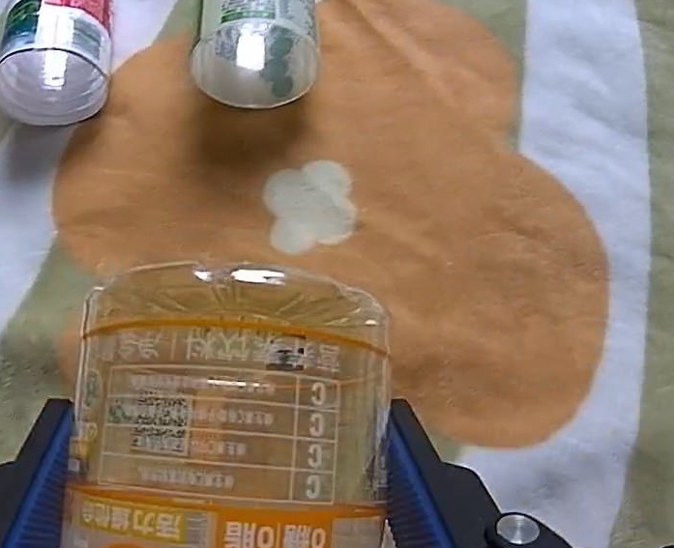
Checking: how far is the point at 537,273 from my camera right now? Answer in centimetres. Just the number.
24.2
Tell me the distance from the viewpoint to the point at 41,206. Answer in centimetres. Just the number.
28.0
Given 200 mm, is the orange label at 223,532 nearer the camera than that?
Yes.
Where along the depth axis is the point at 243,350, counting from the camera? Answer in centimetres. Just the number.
8.6
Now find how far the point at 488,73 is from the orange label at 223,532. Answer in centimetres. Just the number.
26.5
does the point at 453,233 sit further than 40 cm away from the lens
No.
